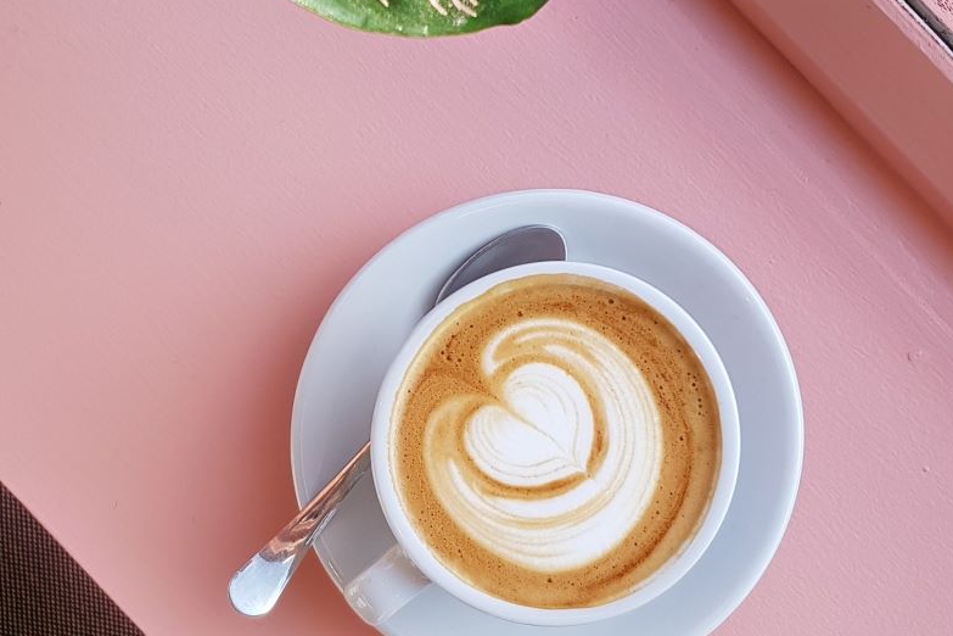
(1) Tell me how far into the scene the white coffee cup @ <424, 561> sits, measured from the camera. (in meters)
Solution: 0.483
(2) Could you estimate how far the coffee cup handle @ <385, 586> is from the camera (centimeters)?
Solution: 49.8
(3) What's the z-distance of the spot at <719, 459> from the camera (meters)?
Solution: 0.482
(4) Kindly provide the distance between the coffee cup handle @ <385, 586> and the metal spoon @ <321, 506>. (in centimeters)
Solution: 3.1
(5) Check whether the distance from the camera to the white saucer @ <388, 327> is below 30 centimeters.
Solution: Nope.
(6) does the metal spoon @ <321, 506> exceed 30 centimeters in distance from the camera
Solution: Yep.
